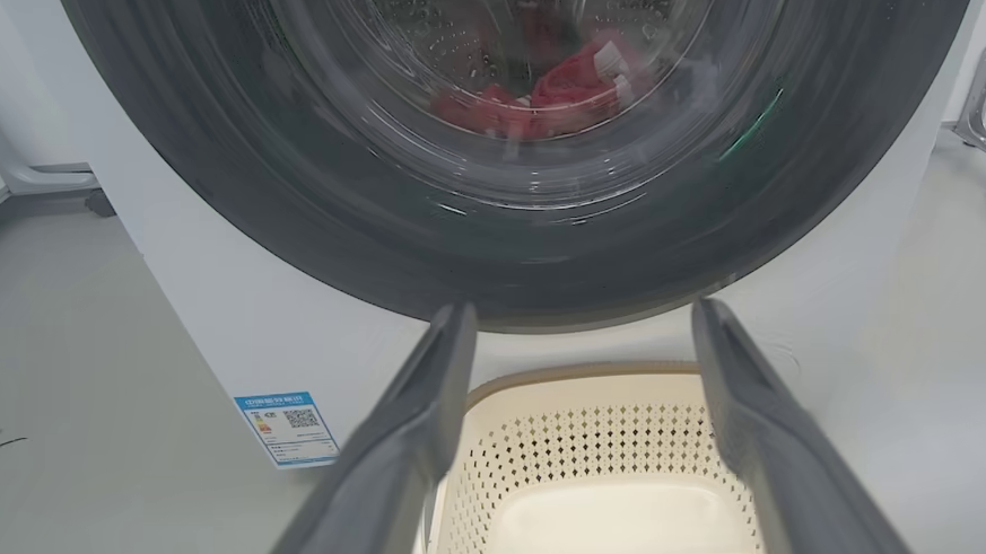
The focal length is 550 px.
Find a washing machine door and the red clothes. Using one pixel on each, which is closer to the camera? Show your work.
Washing machine door: at (191, 164), depth: about 30.7 cm
Red clothes: at (551, 96), depth: about 43.9 cm
Comparison: 30.7 < 43.9
Closer to the camera: washing machine door
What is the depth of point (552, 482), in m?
0.533
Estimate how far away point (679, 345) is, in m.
0.492
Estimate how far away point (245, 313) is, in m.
0.412
